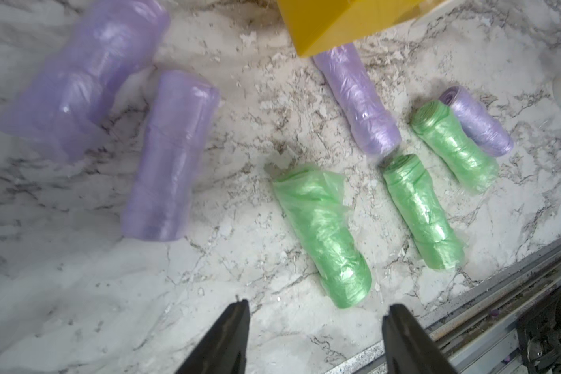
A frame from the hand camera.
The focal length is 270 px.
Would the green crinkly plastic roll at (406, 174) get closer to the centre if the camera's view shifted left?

no

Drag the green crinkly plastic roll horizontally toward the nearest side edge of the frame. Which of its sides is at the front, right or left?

right

